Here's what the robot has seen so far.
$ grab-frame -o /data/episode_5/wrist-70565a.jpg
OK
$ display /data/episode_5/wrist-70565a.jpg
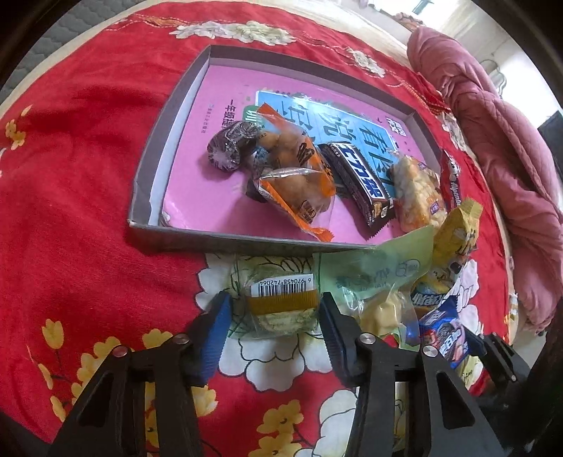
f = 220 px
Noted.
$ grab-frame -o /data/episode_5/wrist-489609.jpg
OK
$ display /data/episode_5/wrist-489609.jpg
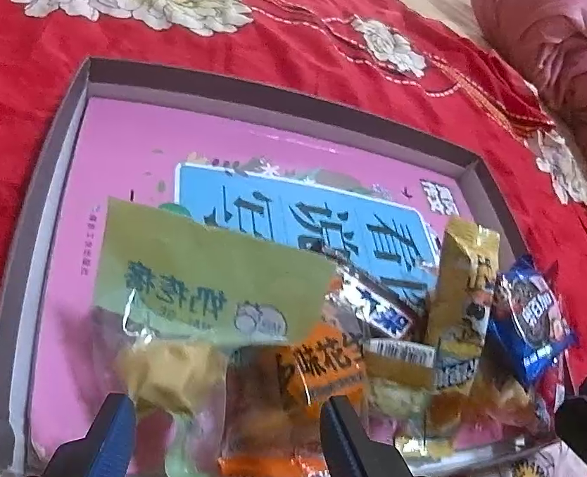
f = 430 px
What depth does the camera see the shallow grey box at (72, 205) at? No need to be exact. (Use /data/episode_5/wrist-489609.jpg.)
7 inches

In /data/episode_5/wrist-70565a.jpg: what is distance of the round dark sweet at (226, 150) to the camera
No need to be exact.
5 inches

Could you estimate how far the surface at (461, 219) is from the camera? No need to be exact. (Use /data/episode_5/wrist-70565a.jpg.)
4 inches

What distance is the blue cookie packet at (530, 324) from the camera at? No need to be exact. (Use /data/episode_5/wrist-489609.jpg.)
8 inches

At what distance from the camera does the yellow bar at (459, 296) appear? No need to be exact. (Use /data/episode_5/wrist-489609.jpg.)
7 inches

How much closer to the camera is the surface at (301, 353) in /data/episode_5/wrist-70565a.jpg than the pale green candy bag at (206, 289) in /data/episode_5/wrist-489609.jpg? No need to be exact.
1 inch

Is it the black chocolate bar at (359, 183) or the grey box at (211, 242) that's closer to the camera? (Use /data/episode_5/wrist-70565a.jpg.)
The grey box

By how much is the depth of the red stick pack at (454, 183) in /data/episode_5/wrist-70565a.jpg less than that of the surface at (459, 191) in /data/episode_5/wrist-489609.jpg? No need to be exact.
7 inches

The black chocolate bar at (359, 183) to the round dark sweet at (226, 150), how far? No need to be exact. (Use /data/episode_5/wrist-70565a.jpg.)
4 inches

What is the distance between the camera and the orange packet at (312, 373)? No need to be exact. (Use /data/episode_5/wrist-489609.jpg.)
6 inches

